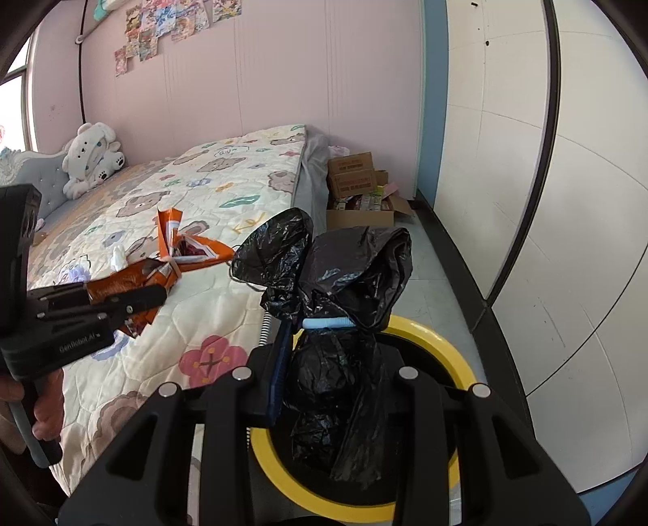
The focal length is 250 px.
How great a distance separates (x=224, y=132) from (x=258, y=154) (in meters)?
0.735

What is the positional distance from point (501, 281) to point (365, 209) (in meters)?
1.010

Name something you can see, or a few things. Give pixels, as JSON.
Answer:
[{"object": "window", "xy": [12, 109]}]

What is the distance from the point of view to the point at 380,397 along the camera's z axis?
7.1 centimetres

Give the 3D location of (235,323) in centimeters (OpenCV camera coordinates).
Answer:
(-11.7, 8.0, 30.3)

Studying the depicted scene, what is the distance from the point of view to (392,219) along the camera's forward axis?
146.6 centimetres

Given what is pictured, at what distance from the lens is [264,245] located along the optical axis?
108 millimetres

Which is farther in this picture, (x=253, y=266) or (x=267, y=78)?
(x=267, y=78)

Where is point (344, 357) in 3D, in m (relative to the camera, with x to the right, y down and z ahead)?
(0.007, 0.037, 0.091)

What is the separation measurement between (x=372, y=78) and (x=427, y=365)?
160.0cm

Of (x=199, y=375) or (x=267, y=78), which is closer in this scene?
(x=199, y=375)

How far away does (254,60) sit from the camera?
1161 millimetres

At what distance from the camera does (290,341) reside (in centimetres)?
10.1

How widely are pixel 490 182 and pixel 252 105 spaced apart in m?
1.480

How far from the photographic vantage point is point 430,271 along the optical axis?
48.23 inches

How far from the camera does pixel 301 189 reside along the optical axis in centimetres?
69.3

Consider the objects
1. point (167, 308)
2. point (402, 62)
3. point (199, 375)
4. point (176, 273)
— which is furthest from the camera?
point (402, 62)

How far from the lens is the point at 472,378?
248 millimetres
